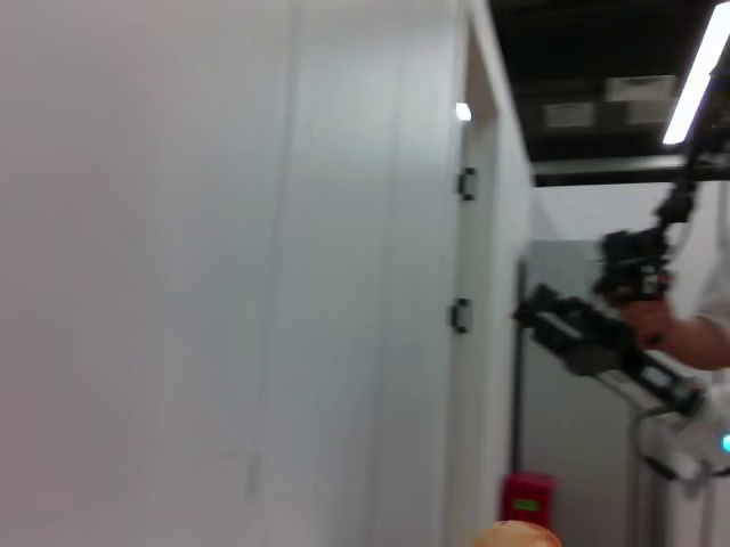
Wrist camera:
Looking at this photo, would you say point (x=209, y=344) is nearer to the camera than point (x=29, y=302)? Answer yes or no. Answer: No.
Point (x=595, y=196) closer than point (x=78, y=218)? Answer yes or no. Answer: No.
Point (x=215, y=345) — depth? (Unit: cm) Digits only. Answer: 38.6
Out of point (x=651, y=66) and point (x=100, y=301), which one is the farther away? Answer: point (x=651, y=66)
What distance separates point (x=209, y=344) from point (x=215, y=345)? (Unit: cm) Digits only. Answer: 0.6
